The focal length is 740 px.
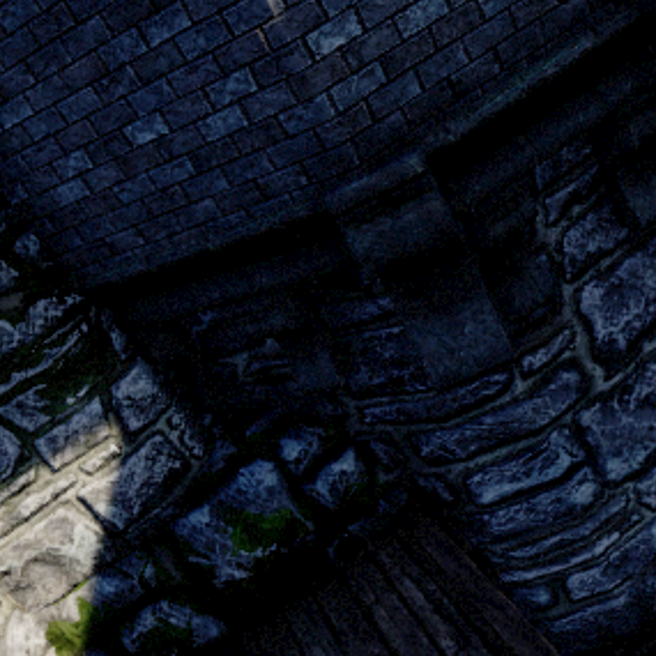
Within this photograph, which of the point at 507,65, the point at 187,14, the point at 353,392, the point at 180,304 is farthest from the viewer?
the point at 353,392

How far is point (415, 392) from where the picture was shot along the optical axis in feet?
15.5

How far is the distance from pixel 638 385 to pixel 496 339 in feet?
5.46

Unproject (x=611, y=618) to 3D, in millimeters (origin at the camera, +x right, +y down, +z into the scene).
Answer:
(2184, 2237, 5717)

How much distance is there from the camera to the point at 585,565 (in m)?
5.45

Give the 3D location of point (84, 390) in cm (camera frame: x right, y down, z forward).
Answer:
(-150, 38, 453)

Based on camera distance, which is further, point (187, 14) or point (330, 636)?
point (330, 636)

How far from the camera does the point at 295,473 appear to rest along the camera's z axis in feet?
16.4

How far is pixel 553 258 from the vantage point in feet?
14.8

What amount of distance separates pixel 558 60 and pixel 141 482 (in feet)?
11.5

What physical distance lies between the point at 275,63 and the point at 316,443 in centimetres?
273

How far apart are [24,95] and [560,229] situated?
309cm

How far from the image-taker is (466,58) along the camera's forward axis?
134 inches

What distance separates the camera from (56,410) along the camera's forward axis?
446 cm

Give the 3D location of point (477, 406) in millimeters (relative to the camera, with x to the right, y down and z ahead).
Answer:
(962, 502, 4755)

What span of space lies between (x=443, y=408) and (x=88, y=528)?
2414 mm

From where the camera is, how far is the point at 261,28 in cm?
309

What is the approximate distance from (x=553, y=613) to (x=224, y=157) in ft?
14.2

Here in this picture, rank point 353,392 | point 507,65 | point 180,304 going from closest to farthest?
point 507,65
point 180,304
point 353,392

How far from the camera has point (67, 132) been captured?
12.3 feet

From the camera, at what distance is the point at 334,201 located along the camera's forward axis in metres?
3.31

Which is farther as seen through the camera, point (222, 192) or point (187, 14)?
point (222, 192)

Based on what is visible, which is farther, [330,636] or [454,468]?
[454,468]
